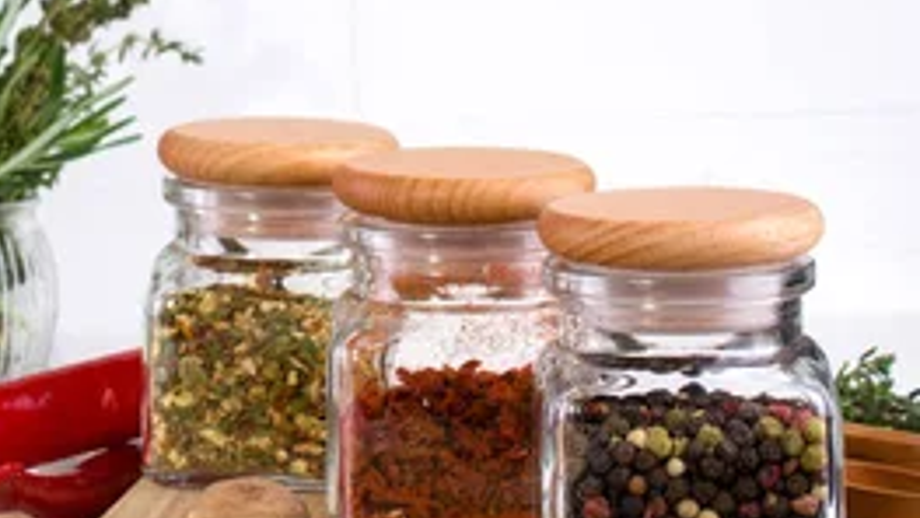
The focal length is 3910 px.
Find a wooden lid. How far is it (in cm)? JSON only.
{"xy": [683, 229], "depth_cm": 81.3}
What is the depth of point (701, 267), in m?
0.81
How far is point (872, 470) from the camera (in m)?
0.90
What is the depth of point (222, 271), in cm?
94.7
